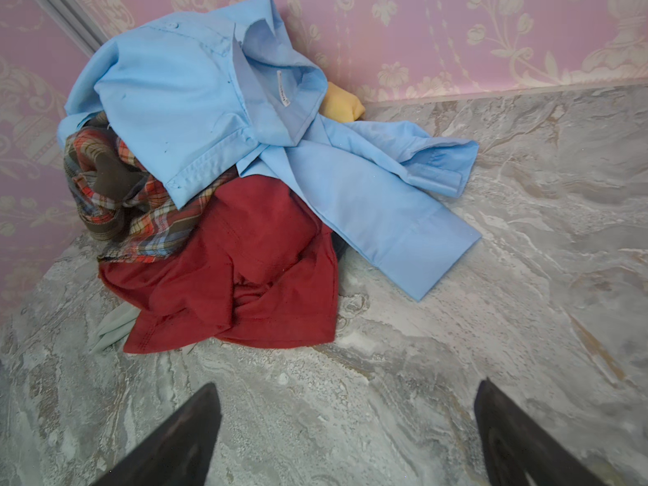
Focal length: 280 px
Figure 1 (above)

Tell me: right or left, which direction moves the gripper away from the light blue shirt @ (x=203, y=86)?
Right
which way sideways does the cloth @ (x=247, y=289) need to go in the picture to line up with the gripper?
Right
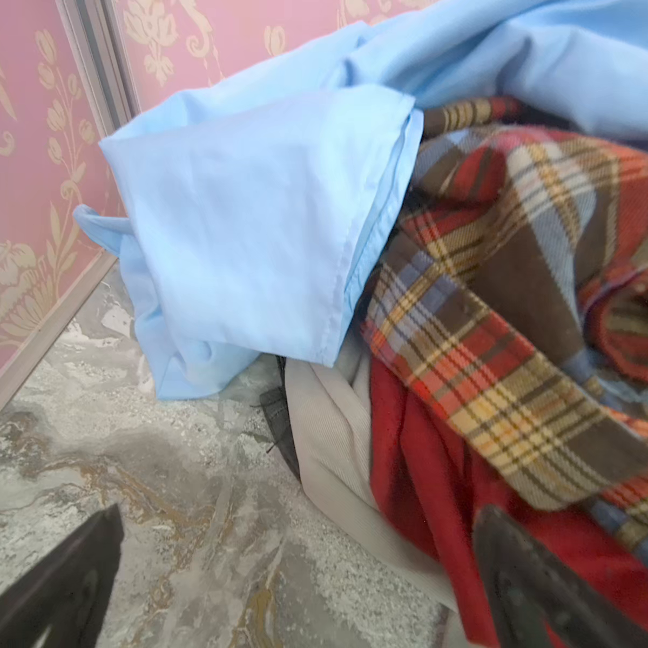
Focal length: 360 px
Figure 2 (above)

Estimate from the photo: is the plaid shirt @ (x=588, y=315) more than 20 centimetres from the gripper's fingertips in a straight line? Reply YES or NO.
NO
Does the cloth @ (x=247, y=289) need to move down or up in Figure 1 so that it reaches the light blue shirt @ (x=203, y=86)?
Up
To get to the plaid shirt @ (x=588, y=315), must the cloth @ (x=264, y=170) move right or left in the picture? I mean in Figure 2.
Right
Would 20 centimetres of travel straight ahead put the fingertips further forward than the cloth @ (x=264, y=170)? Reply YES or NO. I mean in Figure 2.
YES
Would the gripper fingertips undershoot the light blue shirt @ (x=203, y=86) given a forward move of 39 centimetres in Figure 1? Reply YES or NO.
NO
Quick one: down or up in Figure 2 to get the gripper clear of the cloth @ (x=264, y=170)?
Down
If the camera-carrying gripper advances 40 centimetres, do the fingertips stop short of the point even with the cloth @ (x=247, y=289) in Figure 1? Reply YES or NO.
NO
